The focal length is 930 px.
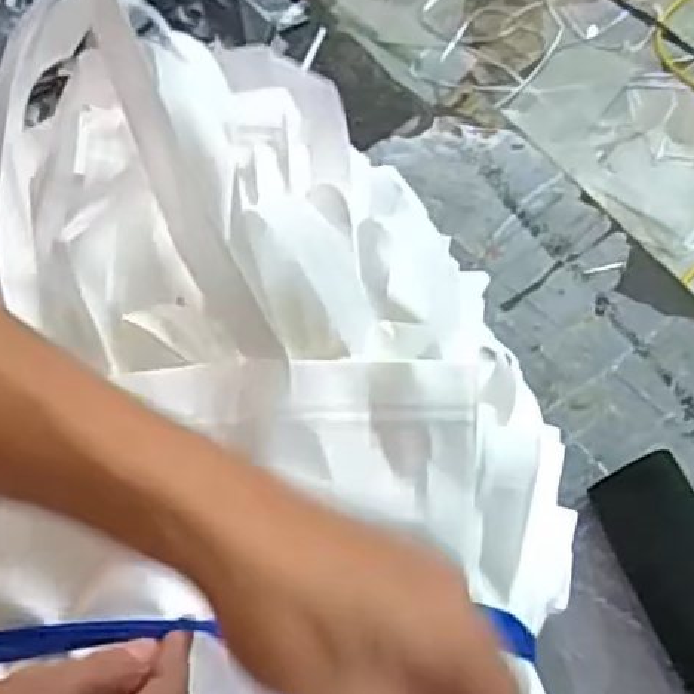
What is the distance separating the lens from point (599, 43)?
4.509 ft

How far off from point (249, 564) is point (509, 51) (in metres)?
1.272

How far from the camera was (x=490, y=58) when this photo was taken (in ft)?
4.573

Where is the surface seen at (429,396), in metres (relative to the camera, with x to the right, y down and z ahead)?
(0.040, 0.024, 0.446)

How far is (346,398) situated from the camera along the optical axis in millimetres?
448

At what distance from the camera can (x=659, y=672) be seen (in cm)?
60.7

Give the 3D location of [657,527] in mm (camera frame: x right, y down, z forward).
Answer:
(212, 123, 615)

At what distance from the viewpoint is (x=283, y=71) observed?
51.6 centimetres

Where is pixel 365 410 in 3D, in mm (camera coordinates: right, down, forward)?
(9, 31, 449)

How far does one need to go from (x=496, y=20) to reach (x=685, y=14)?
0.278 metres

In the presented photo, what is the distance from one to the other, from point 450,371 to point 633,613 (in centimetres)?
28.7

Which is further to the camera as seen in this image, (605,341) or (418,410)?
(605,341)

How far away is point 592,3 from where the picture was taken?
4.634ft

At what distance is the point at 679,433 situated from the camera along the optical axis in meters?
0.676

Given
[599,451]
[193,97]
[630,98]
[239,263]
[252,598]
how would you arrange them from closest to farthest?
1. [252,598]
2. [239,263]
3. [193,97]
4. [599,451]
5. [630,98]

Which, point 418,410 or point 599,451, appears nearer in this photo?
point 418,410

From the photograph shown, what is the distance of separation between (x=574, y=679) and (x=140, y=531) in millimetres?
446

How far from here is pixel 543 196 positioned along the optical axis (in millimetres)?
762

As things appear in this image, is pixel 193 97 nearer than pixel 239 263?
No

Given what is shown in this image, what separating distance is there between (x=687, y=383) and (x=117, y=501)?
53.0 cm

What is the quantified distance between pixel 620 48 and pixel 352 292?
1.077 meters

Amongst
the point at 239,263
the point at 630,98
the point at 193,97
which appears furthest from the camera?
the point at 630,98

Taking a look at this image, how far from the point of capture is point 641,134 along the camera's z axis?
51.40 inches
